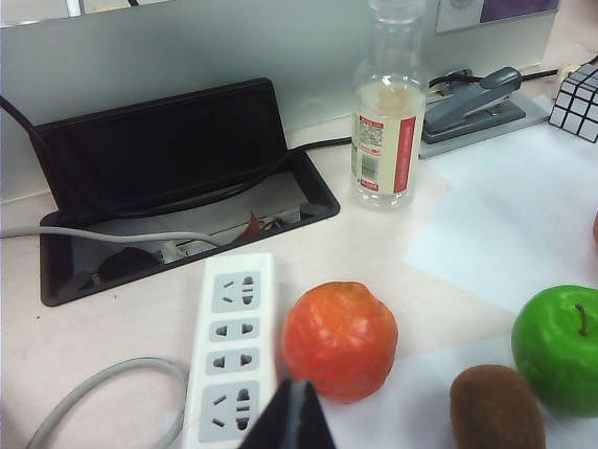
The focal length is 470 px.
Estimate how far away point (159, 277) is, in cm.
40.2
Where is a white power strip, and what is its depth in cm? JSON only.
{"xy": [231, 346], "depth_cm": 31.8}
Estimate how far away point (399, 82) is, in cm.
37.7
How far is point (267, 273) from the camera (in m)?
0.362
